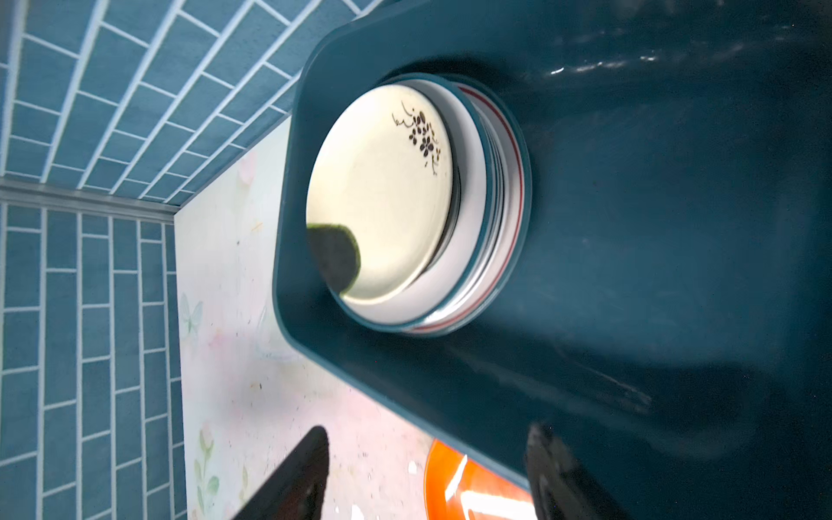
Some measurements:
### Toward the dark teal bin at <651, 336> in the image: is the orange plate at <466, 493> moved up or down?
Up.

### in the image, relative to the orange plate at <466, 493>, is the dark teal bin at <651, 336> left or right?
Right.

